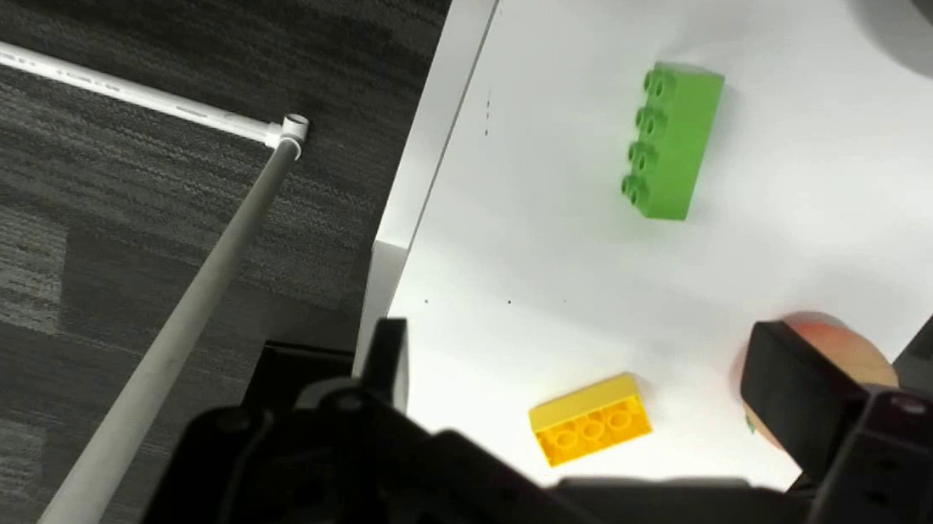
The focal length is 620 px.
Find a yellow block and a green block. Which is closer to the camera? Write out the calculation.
Yellow block: pixel (591, 419), depth ≈ 35.7 cm
Green block: pixel (679, 142), depth ≈ 26.6 cm
Depths: 26.6 < 35.7
Closer: green block
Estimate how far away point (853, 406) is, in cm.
12.2
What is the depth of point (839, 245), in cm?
33.2
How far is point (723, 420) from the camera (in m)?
0.388
